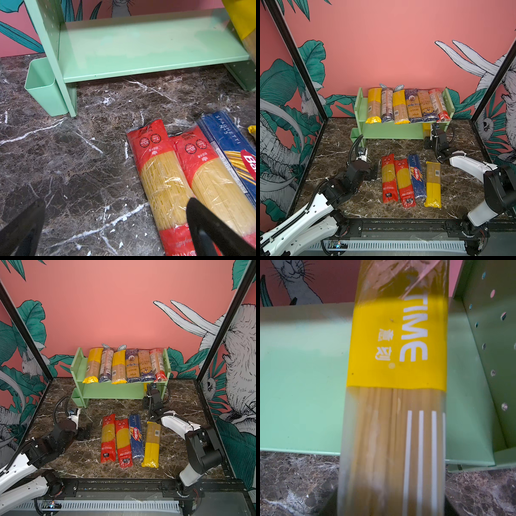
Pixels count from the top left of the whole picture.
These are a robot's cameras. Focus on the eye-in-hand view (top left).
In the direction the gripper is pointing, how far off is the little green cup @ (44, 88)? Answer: The little green cup @ (44, 88) lies ahead of the gripper tips, along the gripper axis, by 22.4 centimeters.
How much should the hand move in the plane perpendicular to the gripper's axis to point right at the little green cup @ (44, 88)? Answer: For the TCP to aim directly at the little green cup @ (44, 88), the required in-plane correction is 13.5 centimeters to the left and 1.7 centimeters up.
